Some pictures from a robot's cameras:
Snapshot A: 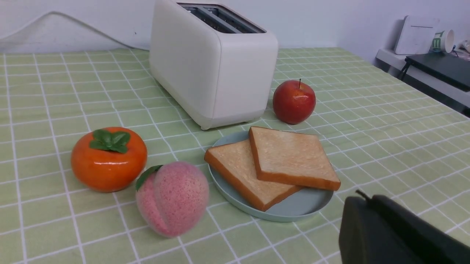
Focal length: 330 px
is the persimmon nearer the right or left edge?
Left.
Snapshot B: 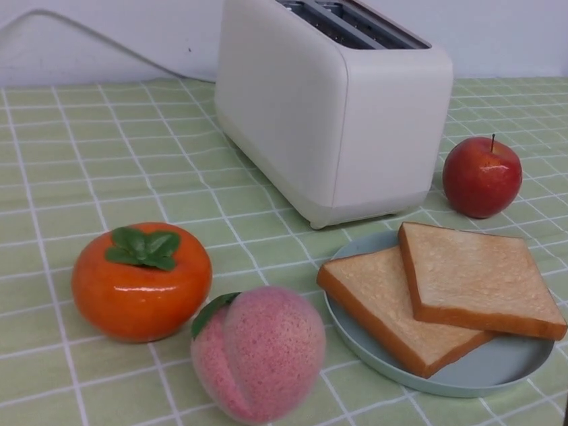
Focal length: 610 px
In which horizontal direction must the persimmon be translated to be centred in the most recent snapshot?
Right.
